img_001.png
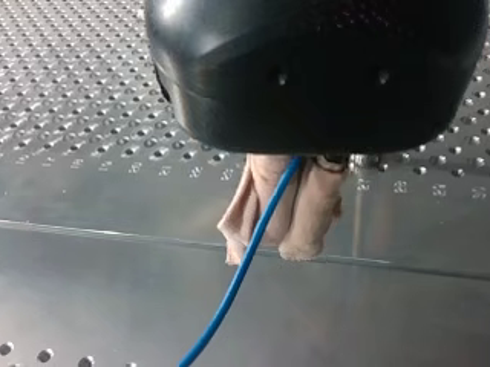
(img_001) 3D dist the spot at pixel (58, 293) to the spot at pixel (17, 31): 341 mm
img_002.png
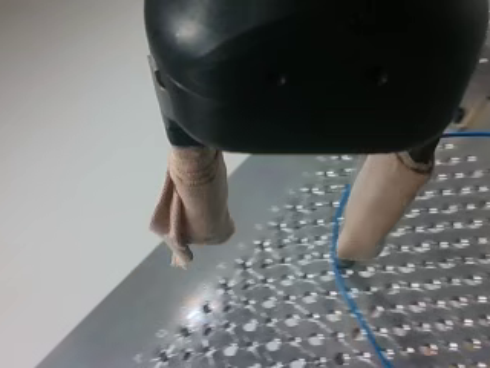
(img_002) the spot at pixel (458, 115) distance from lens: 386 mm
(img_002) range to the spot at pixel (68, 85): 448 mm
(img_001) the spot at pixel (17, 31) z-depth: 470 mm
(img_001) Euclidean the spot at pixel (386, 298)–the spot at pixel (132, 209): 145 mm
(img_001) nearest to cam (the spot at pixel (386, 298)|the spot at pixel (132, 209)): the spot at pixel (386, 298)
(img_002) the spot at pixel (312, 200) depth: 359 mm
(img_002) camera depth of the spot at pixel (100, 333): 317 mm
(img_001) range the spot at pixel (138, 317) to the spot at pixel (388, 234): 126 mm
